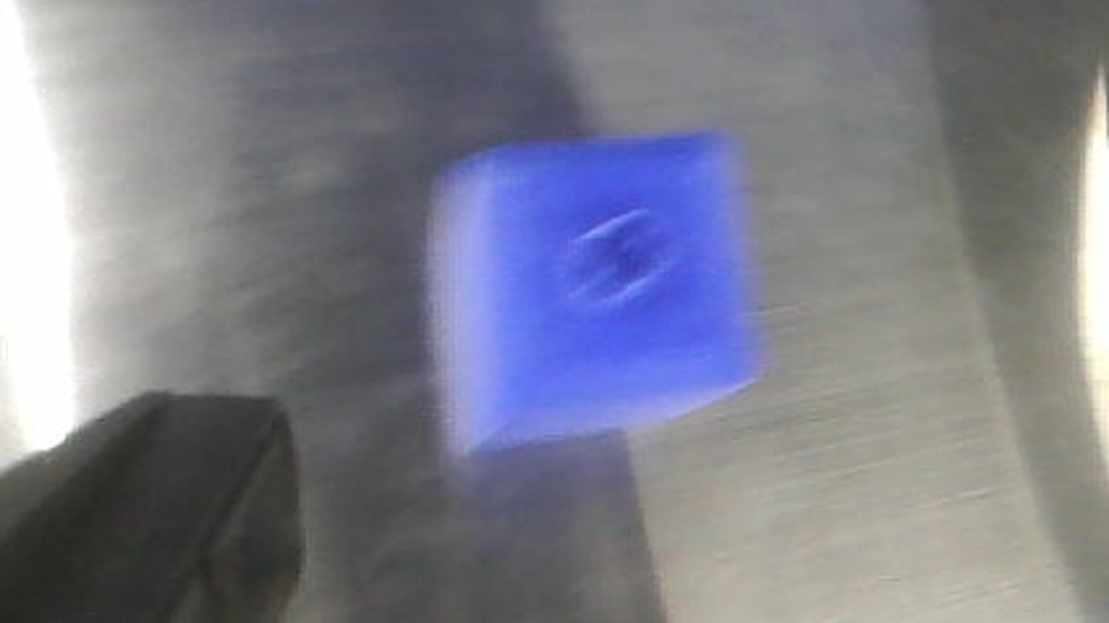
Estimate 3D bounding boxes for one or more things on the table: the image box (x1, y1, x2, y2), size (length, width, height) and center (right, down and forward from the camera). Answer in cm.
blue cube: [432, 134, 759, 453]; [4.8, 4.5, 6.6]; [0.3, 0.1, 23.4] cm

